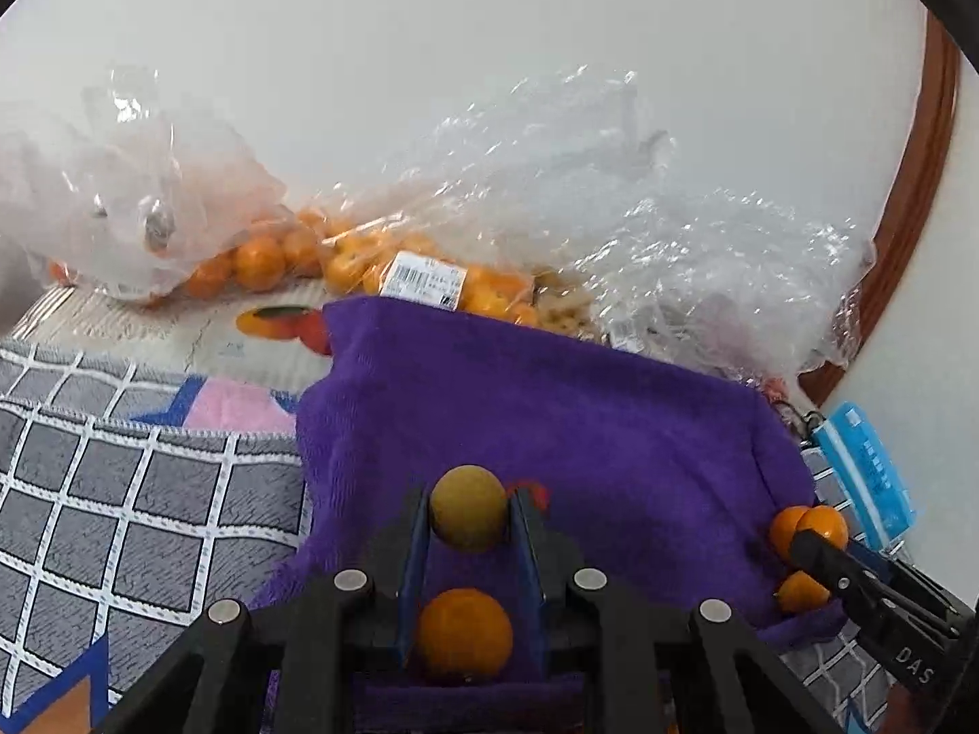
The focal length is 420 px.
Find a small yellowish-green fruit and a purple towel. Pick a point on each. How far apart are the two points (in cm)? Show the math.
Small yellowish-green fruit: at (468, 506), depth ~ 11.0 cm
Purple towel: at (543, 413), depth ~ 25.1 cm
Offset across the image ~ 4.9 cm
Depth offset = 25.1 - 11.0 = 14.1 cm
Total distance = sqrt(offset across the image**2 + depth offset**2) = sqrt(4.9**2 + 14.1**2) = 14.9 cm
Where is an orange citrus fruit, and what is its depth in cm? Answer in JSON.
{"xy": [465, 633], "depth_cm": 11.4}
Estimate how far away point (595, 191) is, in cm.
29.4
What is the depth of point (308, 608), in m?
0.067
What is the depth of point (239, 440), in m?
0.176
